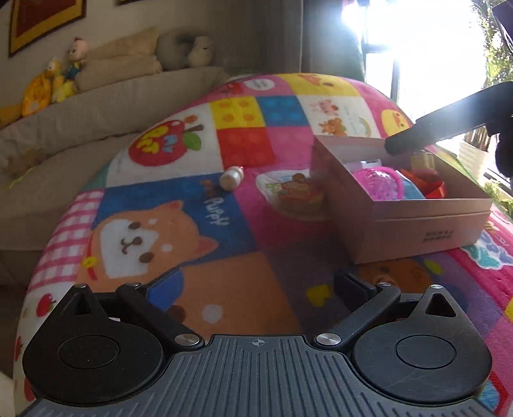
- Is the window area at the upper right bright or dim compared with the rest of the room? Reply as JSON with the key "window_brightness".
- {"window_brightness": "bright"}
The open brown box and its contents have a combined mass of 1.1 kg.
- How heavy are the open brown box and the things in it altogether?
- 1.1 kg
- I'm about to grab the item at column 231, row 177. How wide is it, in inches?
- My estimate is 1.1 inches.
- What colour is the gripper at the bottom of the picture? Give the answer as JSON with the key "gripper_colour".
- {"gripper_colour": "black"}
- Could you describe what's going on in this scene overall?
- A dark gripper faces a surface covered with a bright, patchwork-style cartoon pattern. An open brown box filled with colourful items sits on the right, and a small pale object lies on its own further back. Behind are a beige sofa with soft toys on it and a bright window.
